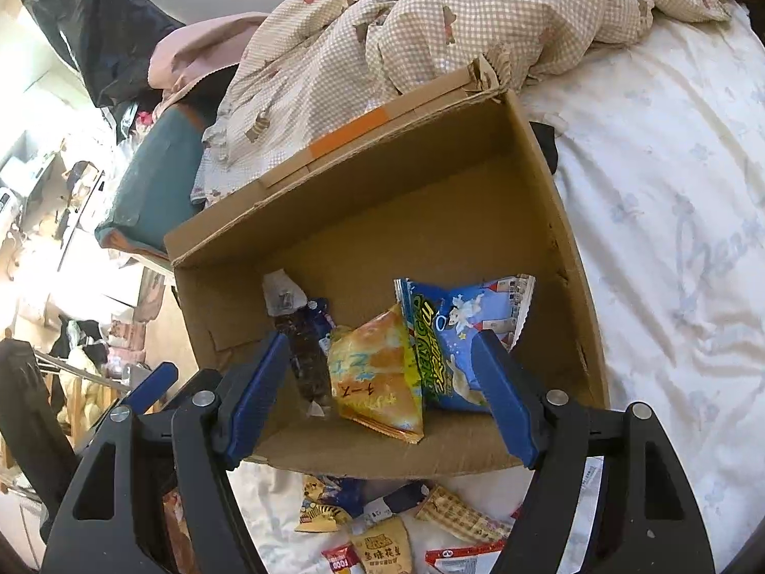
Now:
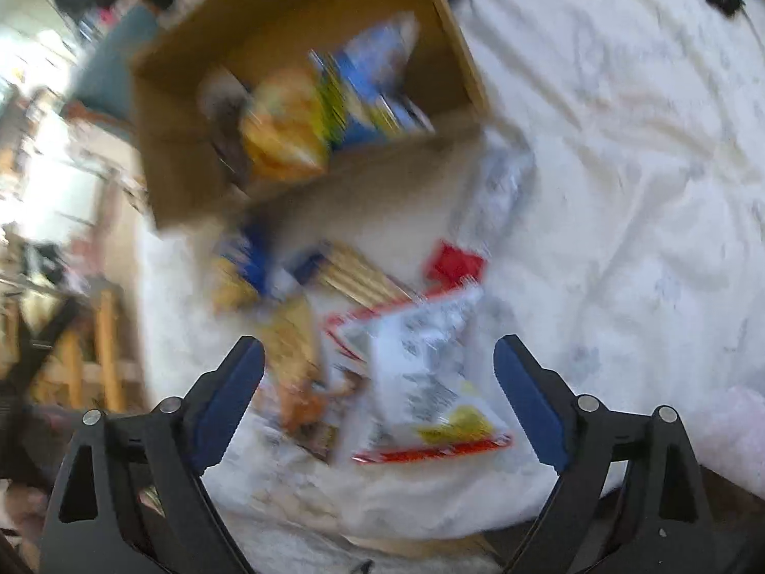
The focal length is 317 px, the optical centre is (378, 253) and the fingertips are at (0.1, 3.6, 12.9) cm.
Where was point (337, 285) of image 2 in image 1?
[438, 522]
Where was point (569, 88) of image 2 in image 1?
[668, 311]
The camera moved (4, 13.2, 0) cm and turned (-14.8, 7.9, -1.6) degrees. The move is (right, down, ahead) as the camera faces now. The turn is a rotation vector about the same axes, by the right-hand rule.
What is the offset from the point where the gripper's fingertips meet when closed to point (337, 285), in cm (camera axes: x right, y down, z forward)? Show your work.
In image 1: (438, 522)
Lens distortion: too large to triangulate
Depth ≈ 22.8 cm
Right of the camera = (x - centre x) × depth / focal length = (337 - 378) × 22.8 / 317 = -2.9 cm
Down from the camera = (y - centre y) × depth / focal length = (285 - 253) × 22.8 / 317 = 2.3 cm
Offset = (right, down, depth) - fingertips = (-2.9, 2.3, 22.8) - (0.1, 3.6, 12.9) = (-3.0, -1.3, 9.9) cm
Would the fingertips close on that exact spot? no
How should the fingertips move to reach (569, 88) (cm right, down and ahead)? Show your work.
In image 1: (668, 311)
Lens distortion: too large to triangulate
Depth ≈ 18.7 cm
Right of the camera ≈ 14.7 cm
Down from the camera ≈ -12.7 cm
Offset = (right, down, depth) - fingertips = (14.7, -12.7, 18.7) - (0.1, 3.6, 12.9) = (14.6, -16.3, 5.8) cm
Would the fingertips close on that exact spot? no
